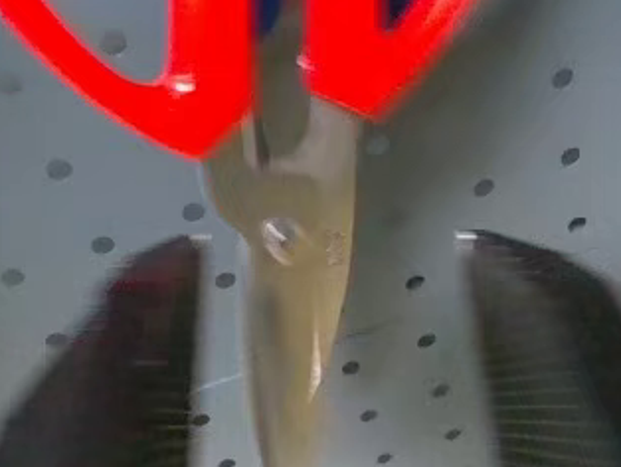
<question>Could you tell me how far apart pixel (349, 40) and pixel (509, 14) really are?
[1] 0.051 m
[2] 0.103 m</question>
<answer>2</answer>
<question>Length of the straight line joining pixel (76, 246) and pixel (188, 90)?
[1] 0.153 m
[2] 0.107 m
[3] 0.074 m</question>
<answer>2</answer>
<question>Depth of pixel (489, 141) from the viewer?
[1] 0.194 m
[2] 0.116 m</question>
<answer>1</answer>
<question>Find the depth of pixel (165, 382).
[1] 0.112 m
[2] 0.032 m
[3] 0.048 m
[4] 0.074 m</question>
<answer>4</answer>
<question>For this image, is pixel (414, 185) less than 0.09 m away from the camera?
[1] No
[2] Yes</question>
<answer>1</answer>
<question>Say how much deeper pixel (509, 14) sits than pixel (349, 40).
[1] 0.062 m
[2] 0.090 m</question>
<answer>2</answer>
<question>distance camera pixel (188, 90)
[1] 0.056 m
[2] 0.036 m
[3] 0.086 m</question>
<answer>3</answer>
